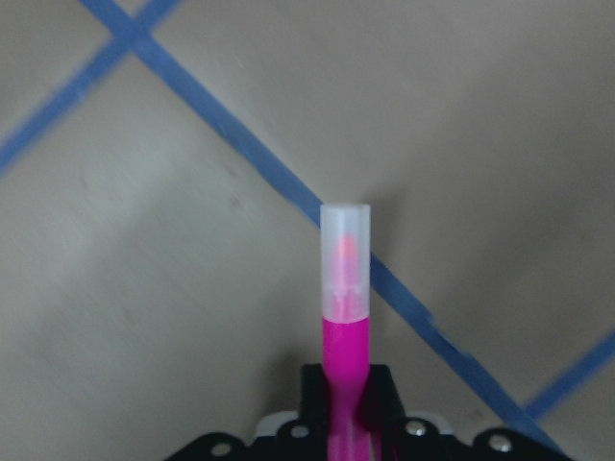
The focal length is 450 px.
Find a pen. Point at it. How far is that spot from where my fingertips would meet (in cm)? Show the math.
Where the fingertips would meet: at (344, 392), depth ≈ 16.0 cm
Pen: at (344, 221), depth ≈ 13.9 cm
Forward = object depth - fingertip depth = 13.9 - 16.0 = -2.1 cm
Right of the fingertips ≈ -0.2 cm
Down from the fingertips ≈ -6.1 cm
Total distance = sqrt(forward^2 + right^2 + down^2) = sqrt((-2.1)^2 + (-0.2)^2 + (-6.1)^2) = 6.5 cm
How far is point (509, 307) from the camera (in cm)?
18.5
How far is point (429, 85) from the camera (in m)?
0.18
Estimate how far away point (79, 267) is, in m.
0.19
